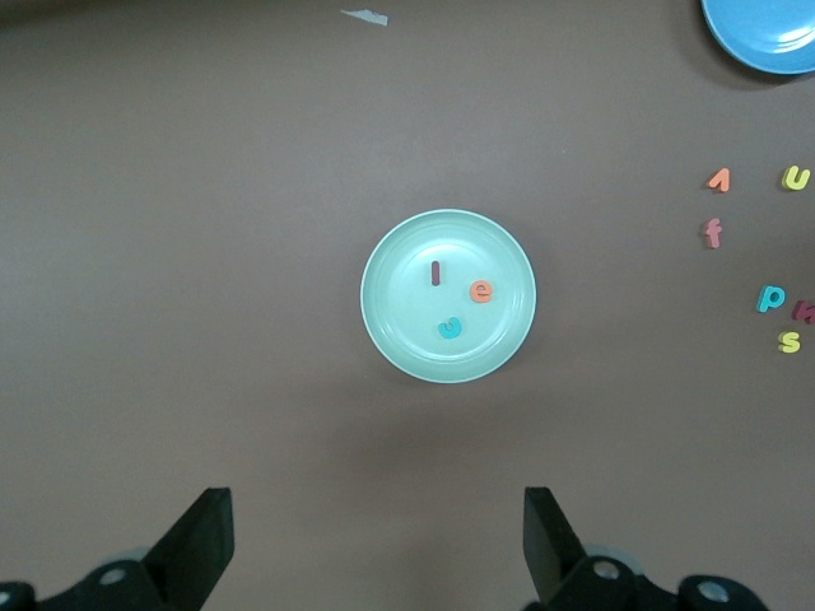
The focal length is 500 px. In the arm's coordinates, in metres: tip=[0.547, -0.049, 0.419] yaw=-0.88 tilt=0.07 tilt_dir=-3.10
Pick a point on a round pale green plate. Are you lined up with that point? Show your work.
Round pale green plate: at (474, 248)
Spot straight below the gripper: (418, 311)
Error right in the image ≈ 0.066 m
Error up in the image ≈ 0.072 m
Image right, in the arm's axes = (cos(yaw), sin(yaw)) = (cos(-0.88), sin(-0.88)) = (0.637, -0.771)
Image up, in the arm's axes = (-sin(yaw), cos(yaw)) = (0.771, 0.637)
Move = error right × image right + error up × image up = 0.066 × (0.637, -0.771) + 0.072 × (0.771, 0.637) = (0.098, -0.005) m
New position = tip + move = (0.547, -0.049) + (0.098, -0.005) = (0.645, -0.054) m
Length of the move = √(0.098² + (-0.005)²) = 0.098 m
Lined up (within 0.02 m)? 0.098 ≥ 0.02, so no
